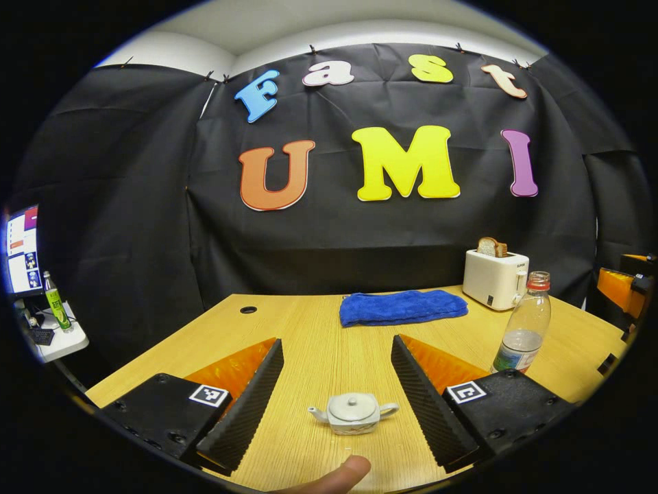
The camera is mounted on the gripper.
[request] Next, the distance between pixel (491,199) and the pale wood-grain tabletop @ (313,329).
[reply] approximately 69.6 centimetres
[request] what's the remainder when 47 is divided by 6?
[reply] The remainder is 5, since 6 times 7 is 42.
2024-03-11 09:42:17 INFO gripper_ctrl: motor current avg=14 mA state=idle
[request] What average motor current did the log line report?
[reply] The log line reported an average motor current of 14 mA.
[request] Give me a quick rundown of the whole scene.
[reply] A two-jaw gripper with orange and black fingers is over a light tabletop, with a small pale teapot between the jaws and a fingertip at the bottom edge. Further back are a folded blue cloth, a white toaster and a clear plastic bottle. Black fabric hangs behind, with colourful letters spelling "Fast UMI".
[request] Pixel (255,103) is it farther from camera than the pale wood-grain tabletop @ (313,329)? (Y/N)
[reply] Y
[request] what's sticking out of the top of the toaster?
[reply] Bread is sticking out of the top of the toaster.
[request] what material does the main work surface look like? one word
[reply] Wood
